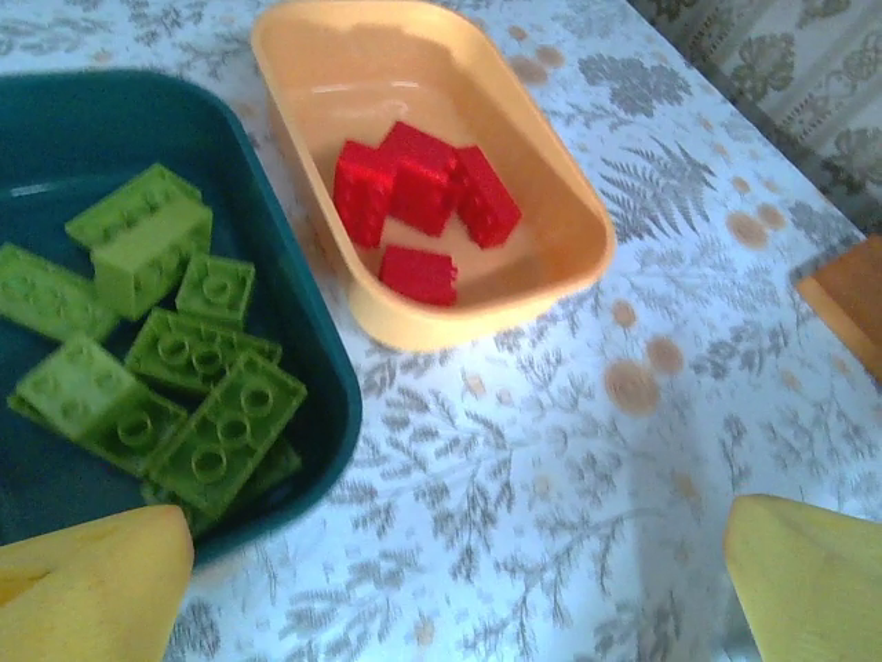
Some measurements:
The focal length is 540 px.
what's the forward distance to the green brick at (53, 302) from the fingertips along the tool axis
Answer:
16.7cm from the fingertips.
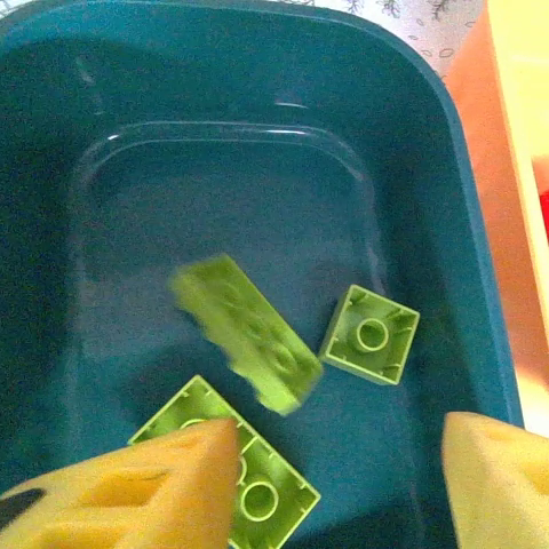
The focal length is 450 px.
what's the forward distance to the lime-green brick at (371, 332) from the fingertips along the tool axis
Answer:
8.4cm from the fingertips.
